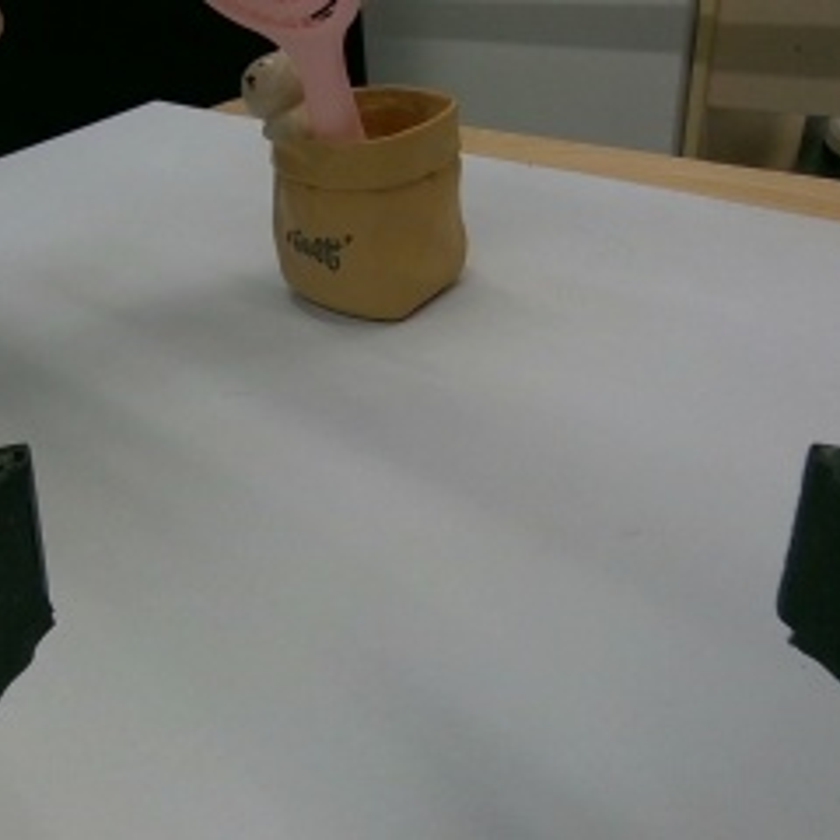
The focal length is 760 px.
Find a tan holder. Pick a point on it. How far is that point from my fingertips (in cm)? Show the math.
Where the fingertips would meet: pixel (401, 478), depth: about 11.2 cm
Tan holder: pixel (365, 204), depth: about 28.9 cm
Forward = object depth - fingertip depth = 28.9 - 11.2 = 17.7 cm
Right of the fingertips: about 0.1 cm
Down from the fingertips: about -9.1 cm
Total distance = sqrt(forward^2 + right^2 + down^2) = sqrt(17.7^2 + 0.1^2 + (-9.1)^2) = 19.9 cm
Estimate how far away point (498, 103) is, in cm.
149.3
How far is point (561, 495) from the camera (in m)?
0.23
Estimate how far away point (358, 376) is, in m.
0.29
